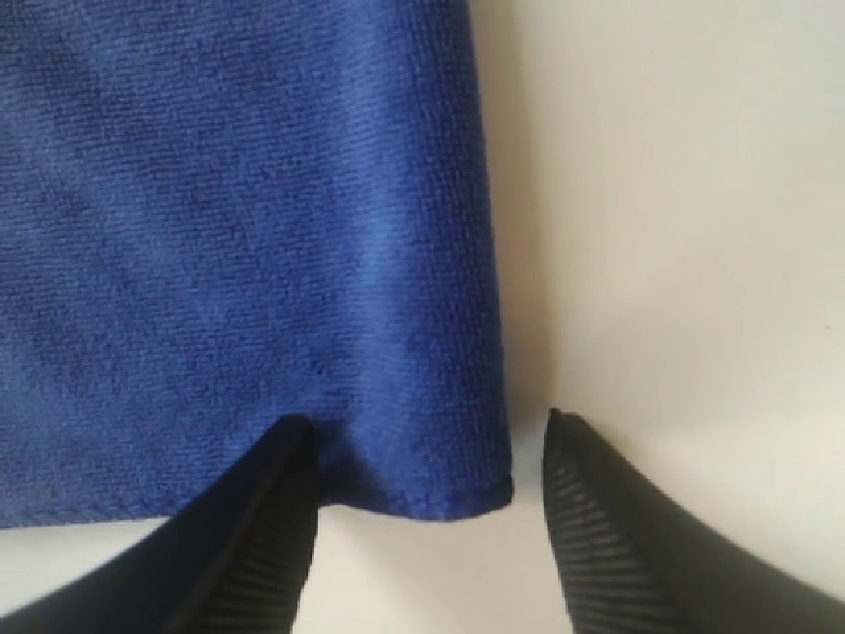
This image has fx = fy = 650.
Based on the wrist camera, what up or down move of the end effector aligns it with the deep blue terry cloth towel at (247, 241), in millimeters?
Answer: up: 38 mm
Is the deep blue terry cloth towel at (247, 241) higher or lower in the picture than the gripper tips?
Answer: higher
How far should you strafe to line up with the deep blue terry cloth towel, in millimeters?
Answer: left: 33 mm
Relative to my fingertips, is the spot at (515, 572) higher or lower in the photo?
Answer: lower
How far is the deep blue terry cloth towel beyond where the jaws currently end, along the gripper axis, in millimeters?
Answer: around 14 mm
